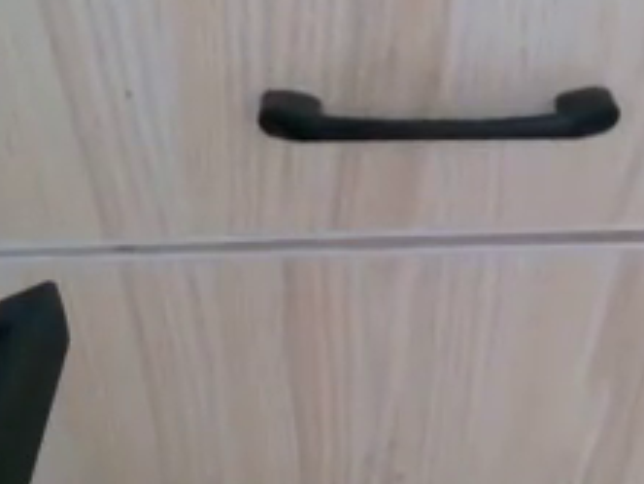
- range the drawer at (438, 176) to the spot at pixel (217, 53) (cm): 9.7
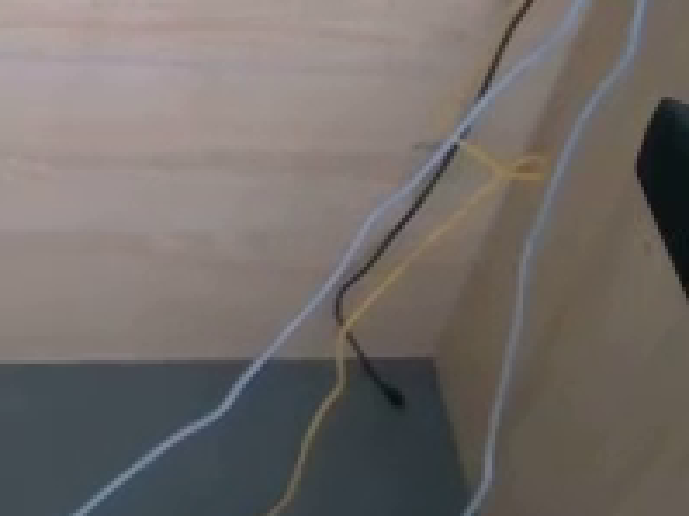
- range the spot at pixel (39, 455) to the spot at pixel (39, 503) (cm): 5.0
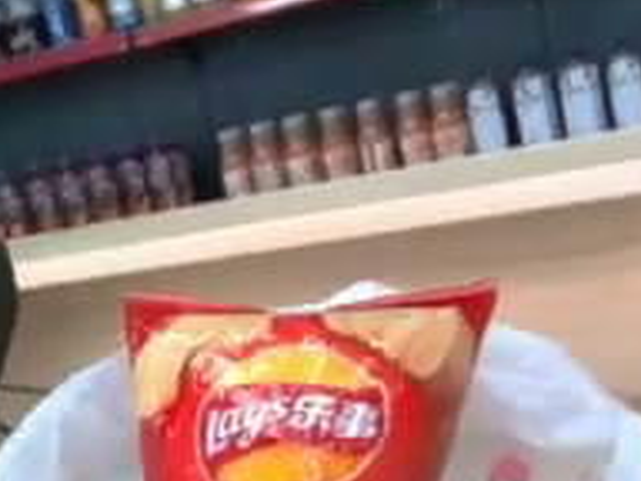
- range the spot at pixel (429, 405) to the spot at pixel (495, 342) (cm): 8.5
